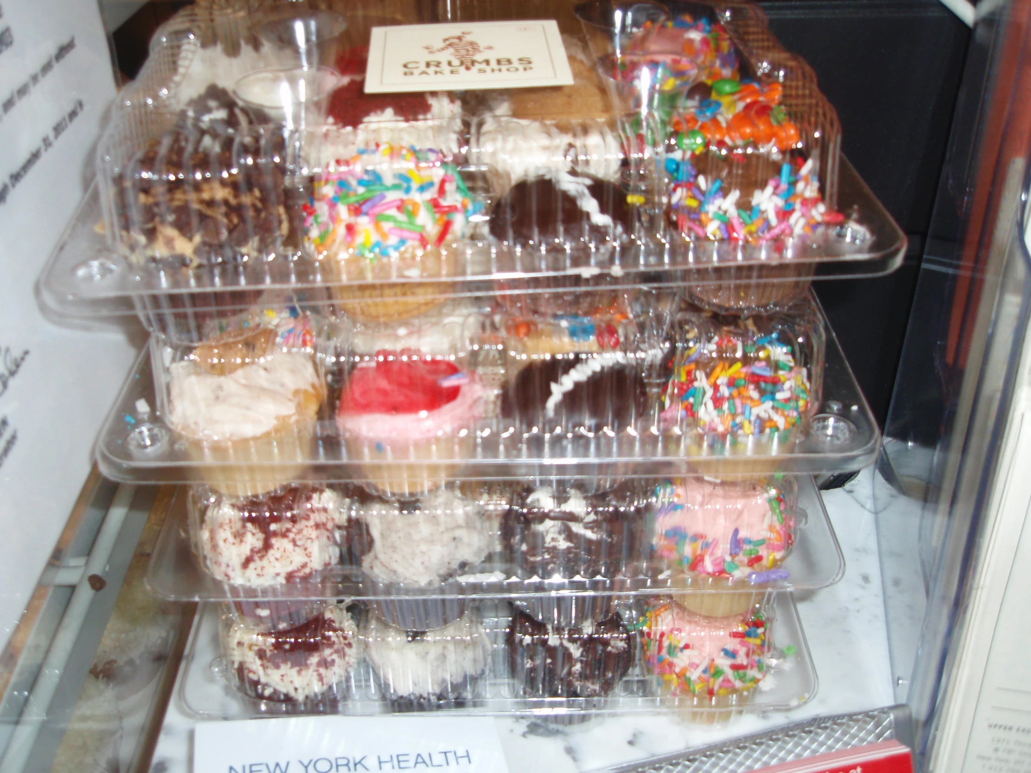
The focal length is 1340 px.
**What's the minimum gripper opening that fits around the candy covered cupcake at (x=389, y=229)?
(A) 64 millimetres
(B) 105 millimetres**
(A)

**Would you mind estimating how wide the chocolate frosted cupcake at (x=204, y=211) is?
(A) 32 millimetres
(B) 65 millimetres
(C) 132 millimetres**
(B)

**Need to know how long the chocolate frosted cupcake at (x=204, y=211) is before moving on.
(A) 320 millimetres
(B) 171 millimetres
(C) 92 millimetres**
(C)

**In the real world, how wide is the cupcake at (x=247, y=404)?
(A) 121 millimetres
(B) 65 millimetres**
(B)

